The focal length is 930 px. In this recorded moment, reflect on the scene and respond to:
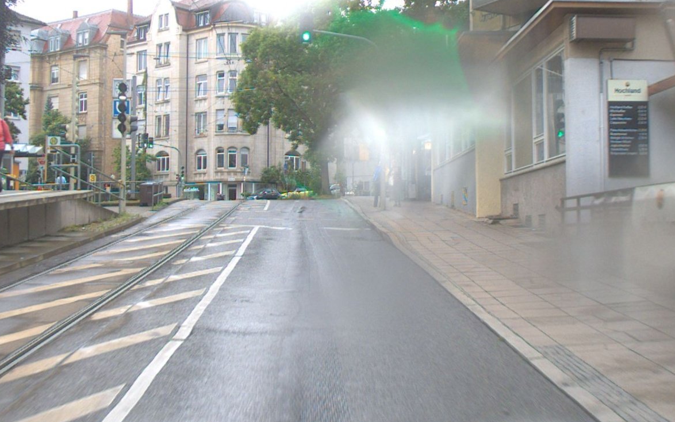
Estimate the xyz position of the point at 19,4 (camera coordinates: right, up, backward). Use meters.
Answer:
(-15.60, 9.63, -44.97)

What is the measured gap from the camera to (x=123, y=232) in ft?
67.9

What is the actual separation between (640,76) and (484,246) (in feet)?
15.3

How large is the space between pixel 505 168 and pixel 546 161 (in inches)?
179

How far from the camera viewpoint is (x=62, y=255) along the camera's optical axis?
15.0 meters

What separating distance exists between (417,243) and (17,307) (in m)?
10.3

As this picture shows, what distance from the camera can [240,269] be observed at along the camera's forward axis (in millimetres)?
13229

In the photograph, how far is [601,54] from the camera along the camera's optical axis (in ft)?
60.0

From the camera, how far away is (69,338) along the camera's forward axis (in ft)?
25.1

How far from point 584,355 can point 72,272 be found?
7.53 m

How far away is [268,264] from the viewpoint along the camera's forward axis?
14299 mm

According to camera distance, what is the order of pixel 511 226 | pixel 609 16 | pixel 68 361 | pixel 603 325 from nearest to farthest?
pixel 68 361
pixel 603 325
pixel 609 16
pixel 511 226

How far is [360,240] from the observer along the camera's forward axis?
19.5 m

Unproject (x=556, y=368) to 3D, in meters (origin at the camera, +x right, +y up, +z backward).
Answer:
(1.63, -1.11, -6.99)

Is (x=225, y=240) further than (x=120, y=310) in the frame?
Yes

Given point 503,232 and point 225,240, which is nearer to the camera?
point 225,240

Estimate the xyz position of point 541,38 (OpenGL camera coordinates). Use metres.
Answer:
(4.57, 3.69, -20.67)

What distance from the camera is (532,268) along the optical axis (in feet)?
43.8

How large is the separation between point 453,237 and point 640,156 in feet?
13.2

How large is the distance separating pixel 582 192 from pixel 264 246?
6.28 meters

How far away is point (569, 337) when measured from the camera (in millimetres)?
8001

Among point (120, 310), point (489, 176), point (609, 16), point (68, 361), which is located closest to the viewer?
point (68, 361)

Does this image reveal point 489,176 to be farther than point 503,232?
Yes
